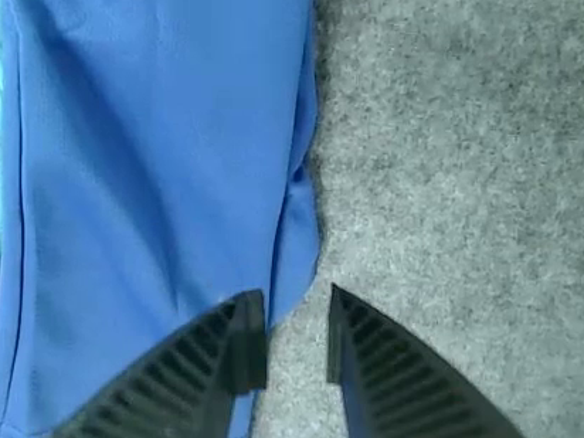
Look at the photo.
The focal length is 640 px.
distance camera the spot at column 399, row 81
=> About 8.8 in.
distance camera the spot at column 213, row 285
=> About 8.4 in.
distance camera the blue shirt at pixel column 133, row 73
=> About 6.7 in.
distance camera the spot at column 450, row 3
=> About 8.5 in.
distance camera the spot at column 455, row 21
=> About 8.6 in.
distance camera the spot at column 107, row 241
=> About 7.3 in.
